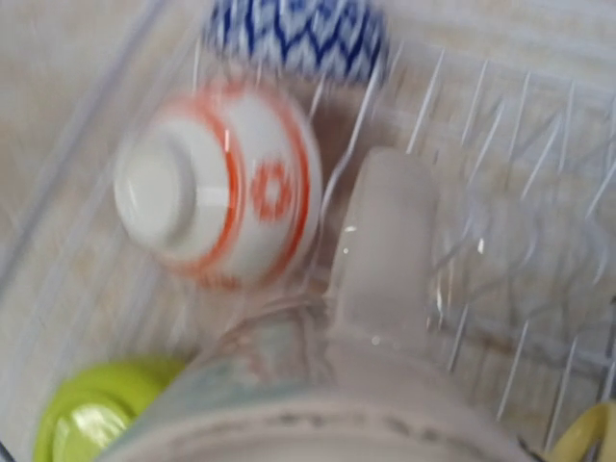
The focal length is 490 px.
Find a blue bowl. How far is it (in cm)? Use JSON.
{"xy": [313, 38], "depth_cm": 23.4}
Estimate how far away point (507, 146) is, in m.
0.308
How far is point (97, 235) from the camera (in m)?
0.346
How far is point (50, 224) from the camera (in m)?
0.359
